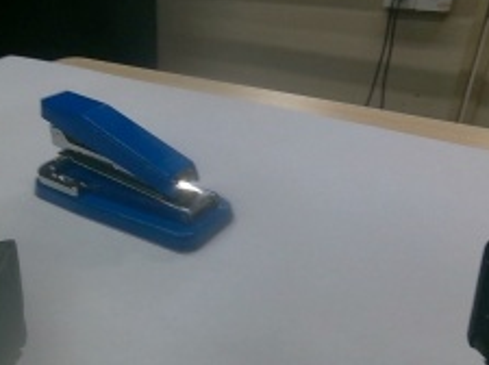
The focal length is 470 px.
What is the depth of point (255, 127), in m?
0.399
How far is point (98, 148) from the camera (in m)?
0.280
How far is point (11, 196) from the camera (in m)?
0.315
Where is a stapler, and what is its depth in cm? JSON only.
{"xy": [116, 177], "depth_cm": 28.5}
